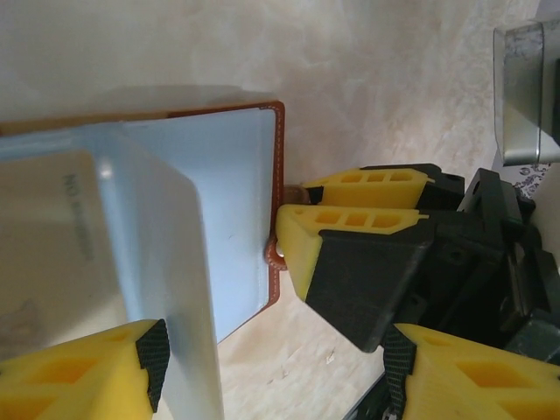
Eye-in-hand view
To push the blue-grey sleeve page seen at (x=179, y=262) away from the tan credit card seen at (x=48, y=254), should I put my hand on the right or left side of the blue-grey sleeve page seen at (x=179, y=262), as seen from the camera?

left

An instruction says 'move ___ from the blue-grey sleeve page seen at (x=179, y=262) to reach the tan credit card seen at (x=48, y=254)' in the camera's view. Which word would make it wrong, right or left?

right

